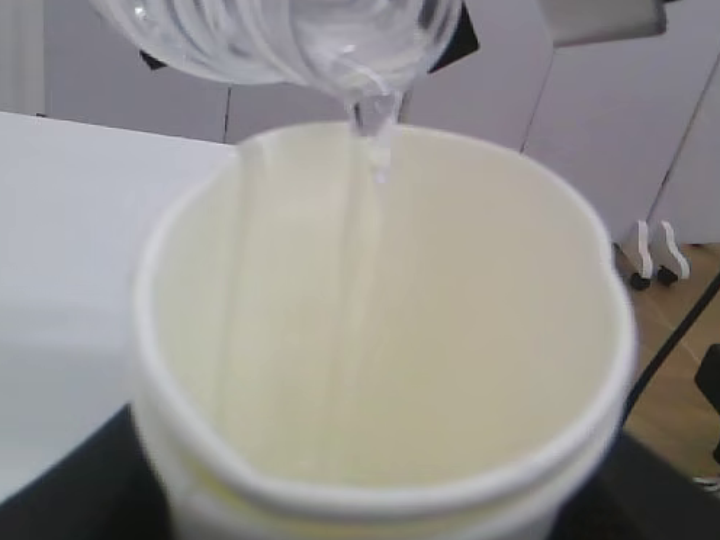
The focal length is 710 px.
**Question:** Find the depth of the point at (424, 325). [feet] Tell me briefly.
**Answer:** 0.4 feet, roughly.

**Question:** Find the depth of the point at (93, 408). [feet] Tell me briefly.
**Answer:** 0.9 feet, roughly.

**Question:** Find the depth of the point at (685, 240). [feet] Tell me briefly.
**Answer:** 8.0 feet, roughly.

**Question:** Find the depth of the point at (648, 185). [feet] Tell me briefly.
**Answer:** 7.3 feet, roughly.

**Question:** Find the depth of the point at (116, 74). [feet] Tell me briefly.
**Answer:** 5.0 feet, roughly.

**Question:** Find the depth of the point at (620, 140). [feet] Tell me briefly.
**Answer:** 6.8 feet, roughly.

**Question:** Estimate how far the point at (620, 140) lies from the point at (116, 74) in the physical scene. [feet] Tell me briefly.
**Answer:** About 4.6 feet.

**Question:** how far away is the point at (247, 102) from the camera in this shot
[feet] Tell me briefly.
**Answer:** I'd say 5.4 feet.

